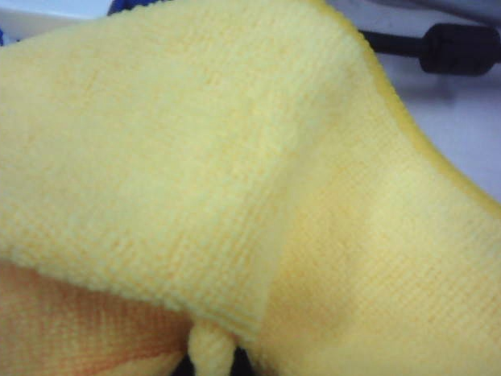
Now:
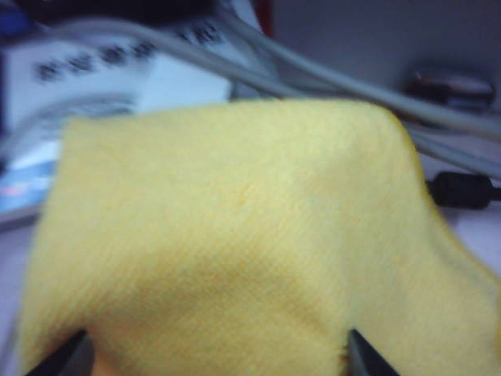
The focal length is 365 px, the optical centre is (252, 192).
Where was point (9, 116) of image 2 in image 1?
out of view
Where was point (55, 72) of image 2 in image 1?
out of view
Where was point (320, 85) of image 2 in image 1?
out of view
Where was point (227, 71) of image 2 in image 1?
out of view
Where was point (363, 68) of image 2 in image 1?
out of view
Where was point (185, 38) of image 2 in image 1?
out of view
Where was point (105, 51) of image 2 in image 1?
out of view
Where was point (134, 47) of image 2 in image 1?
out of view
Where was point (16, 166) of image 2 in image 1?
out of view
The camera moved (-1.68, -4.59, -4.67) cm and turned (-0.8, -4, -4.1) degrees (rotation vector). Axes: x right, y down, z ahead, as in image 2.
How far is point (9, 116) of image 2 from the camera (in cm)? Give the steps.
Match in image 1: out of view, so can't triangulate
Depth by eye ~ 18.4 cm
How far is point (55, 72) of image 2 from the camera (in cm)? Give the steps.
Match in image 1: out of view, so can't triangulate
Depth by eye ~ 19.3 cm
